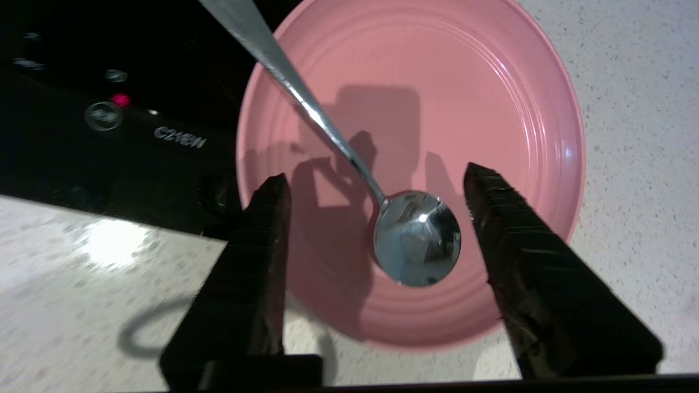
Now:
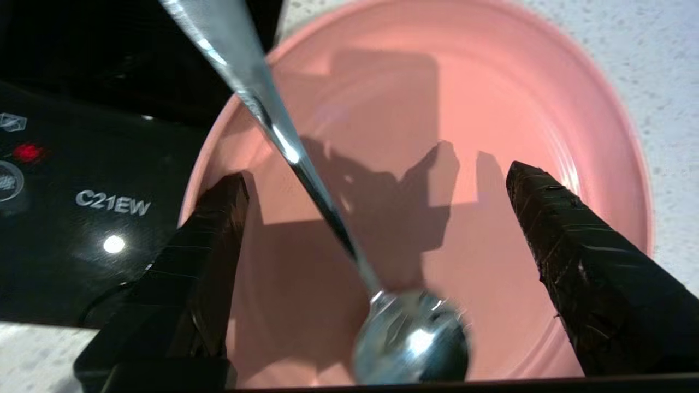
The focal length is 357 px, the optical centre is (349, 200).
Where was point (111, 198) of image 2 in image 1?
[179, 134]
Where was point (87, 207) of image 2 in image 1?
[161, 139]
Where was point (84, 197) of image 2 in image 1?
[160, 132]
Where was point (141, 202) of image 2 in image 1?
[199, 138]
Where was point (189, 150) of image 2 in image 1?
[233, 103]
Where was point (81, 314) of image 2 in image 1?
[153, 216]
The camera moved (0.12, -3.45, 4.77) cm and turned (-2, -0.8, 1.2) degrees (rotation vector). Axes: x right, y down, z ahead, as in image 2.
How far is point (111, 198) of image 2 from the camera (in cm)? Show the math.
In image 1: (179, 134)
Lens distortion: small
With the camera's turn undone = (179, 134) rotated by (2, 0.8, -1.2) degrees = (182, 125)
Disparity in y = 125 - 198 = -73 px
Pixels from centre = 125 - 200 = -75 px
Depth = (focal length * move down - pixels from centre * move ahead) / disparity = (357 * (-3.45) - (-75) * 4.77) / (-73) = (-1231.65 - (-357.75)) / (-73) = -873.9 / (-73) = 12.0 cm
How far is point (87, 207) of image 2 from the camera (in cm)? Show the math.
In image 1: (161, 139)
Lens distortion: small
With the camera's turn undone = (161, 139) rotated by (2, 0.8, -1.2) degrees = (165, 130)
Disparity in x = 165 - 87 = 78 px
Pixels from centre = 165 - 349 = -184 px
Depth = (focal length * move right - pixels from centre * move ahead) / disparity = (357 * 0.12 - (-184) * 4.77) / 78 = (42.84 - (-877.68)) / 78 = 920.52 / 78 = 11.8 cm
